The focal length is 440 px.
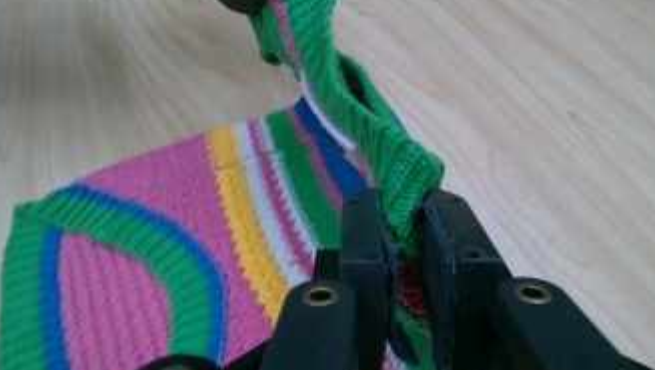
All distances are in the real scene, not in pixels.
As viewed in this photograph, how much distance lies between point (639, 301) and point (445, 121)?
0.13 metres

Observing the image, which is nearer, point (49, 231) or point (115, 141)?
point (49, 231)

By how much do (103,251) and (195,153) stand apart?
0.210 ft

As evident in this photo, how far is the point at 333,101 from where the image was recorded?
0.410 ft

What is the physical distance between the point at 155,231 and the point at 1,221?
0.250 ft

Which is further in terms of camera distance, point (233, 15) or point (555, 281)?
point (233, 15)

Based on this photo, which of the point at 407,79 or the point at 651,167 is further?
the point at 407,79

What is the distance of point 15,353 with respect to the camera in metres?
0.18

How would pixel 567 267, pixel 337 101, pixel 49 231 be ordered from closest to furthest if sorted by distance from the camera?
pixel 337 101 → pixel 567 267 → pixel 49 231

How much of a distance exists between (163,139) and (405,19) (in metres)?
0.18

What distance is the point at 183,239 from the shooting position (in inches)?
7.99

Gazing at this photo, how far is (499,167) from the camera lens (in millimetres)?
224

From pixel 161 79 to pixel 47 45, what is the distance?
0.09 metres

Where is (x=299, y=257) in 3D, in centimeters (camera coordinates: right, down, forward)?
(-1.2, 3.2, 19.3)

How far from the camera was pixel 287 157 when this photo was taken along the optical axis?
230 millimetres

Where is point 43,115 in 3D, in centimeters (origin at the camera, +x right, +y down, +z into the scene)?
(-16.1, -4.0, 26.3)

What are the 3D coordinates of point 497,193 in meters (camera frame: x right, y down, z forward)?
(0.087, 0.004, 0.214)

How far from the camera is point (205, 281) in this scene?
19.0cm

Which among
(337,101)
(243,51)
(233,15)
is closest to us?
(337,101)

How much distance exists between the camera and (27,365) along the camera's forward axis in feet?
0.58

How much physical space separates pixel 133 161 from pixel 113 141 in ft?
0.08

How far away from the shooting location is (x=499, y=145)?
0.765 ft

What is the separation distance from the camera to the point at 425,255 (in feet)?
0.30
